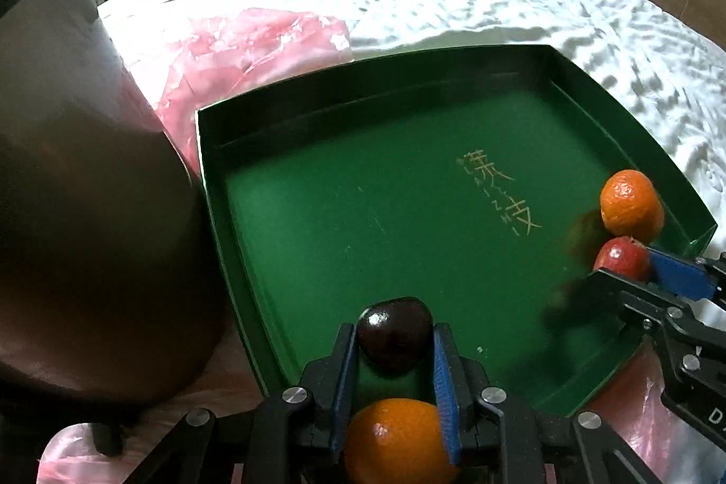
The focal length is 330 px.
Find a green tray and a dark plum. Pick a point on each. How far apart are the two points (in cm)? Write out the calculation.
Green tray: pixel (389, 115), depth ≈ 20.1 cm
Dark plum: pixel (394, 334), depth ≈ 11.1 cm
Difference across the image ≈ 11.7 cm
Depth difference = 20.1 - 11.1 = 9.0 cm
Distance = √(difference across the image² + depth difference²) = √(11.7² + 9.0²) = 14.8 cm
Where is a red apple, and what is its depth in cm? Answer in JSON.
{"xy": [623, 257], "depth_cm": 12.3}
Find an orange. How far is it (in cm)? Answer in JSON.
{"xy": [400, 448], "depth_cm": 8.3}
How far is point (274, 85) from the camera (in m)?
0.167
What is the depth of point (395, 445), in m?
0.083
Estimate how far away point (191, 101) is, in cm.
17.1
